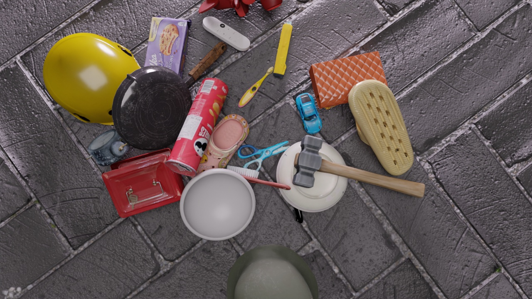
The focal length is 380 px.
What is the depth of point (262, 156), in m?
0.956
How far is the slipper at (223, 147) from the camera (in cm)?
92.9
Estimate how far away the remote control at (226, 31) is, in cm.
97.5
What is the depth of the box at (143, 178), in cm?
92.1
